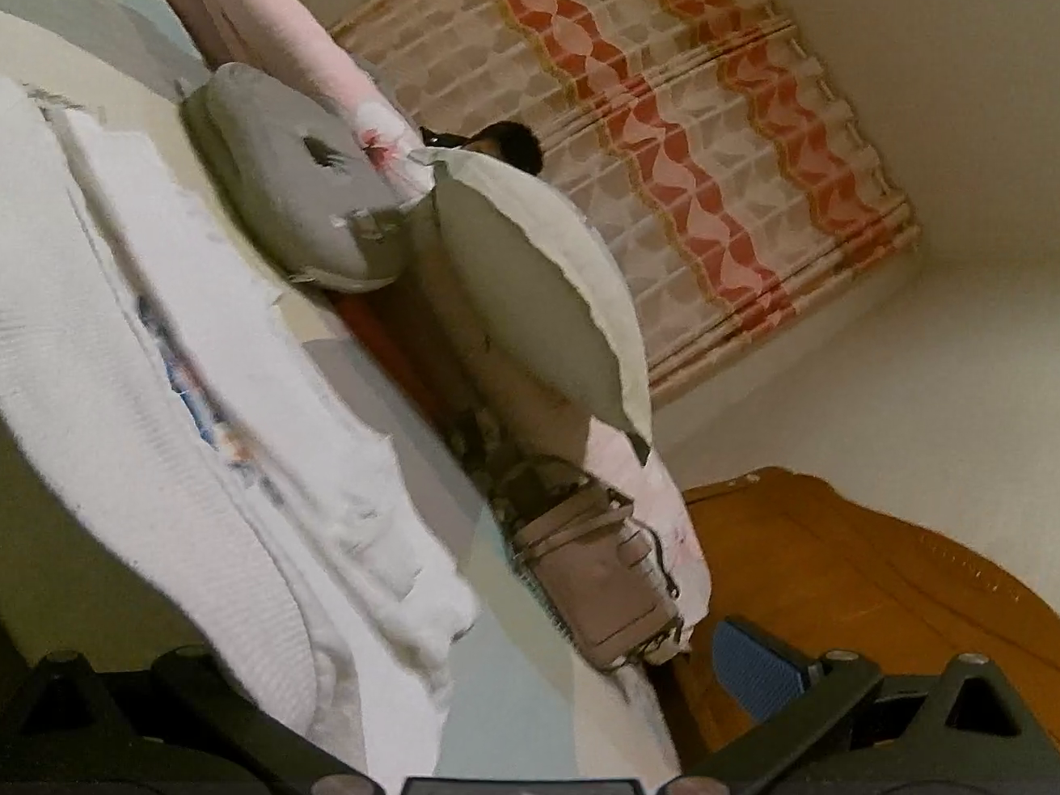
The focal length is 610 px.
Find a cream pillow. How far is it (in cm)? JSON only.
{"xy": [541, 277], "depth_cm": 63.9}
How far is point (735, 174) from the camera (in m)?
2.281
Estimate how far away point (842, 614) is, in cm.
93.3
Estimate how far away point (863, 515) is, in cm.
124.5
